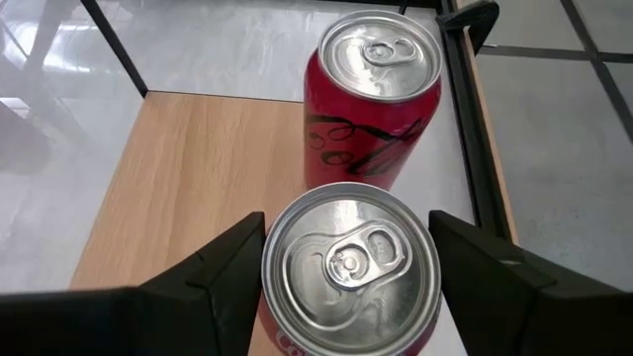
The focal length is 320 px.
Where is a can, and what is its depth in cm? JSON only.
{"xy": [350, 262], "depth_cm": 9.7}
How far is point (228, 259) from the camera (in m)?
0.07
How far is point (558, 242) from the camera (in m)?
1.05
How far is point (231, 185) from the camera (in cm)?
25.0
